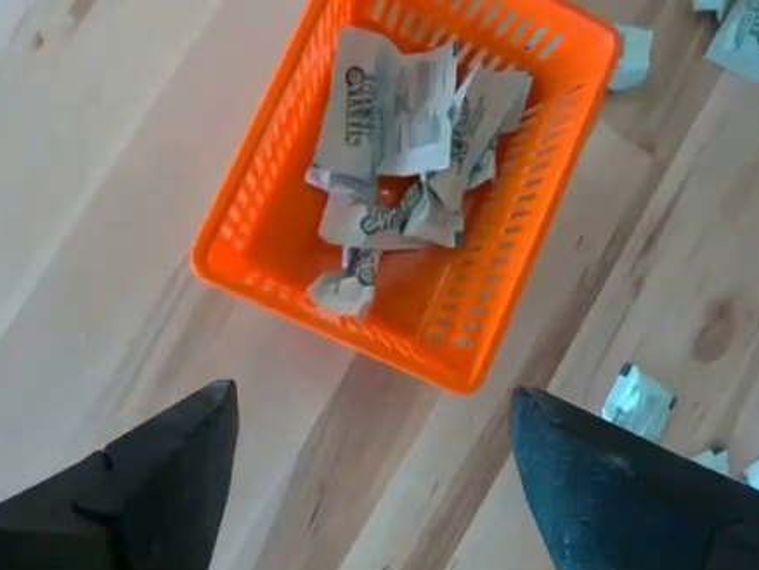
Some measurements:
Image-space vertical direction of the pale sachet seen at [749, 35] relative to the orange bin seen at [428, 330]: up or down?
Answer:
up
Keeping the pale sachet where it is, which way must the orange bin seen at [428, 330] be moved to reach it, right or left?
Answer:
right
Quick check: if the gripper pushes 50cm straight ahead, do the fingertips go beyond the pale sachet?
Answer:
yes
